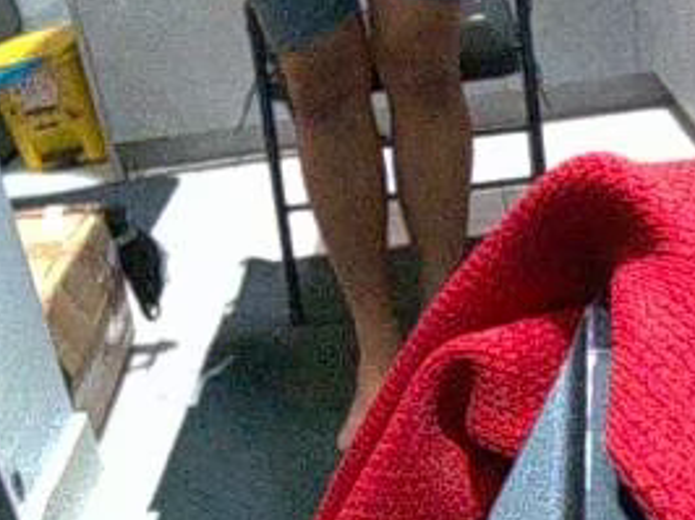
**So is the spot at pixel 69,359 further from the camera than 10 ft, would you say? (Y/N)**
N

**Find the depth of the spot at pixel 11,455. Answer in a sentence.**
The distance between the lens and the spot at pixel 11,455 is 3.7 ft.

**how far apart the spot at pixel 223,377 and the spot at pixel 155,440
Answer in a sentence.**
From the spot at pixel 223,377 to the spot at pixel 155,440 it is 0.5 ft.

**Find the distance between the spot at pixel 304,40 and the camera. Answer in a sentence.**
The camera's distance to the spot at pixel 304,40 comes out to 4.1 ft.

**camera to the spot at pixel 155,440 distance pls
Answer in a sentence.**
By my estimate, the spot at pixel 155,440 is 4.6 ft from the camera.

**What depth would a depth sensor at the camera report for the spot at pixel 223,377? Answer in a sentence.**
The distance between the lens and the spot at pixel 223,377 is 4.9 ft.

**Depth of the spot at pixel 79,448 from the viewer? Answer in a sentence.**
Relative to the camera, the spot at pixel 79,448 sits at a depth of 4.2 ft.

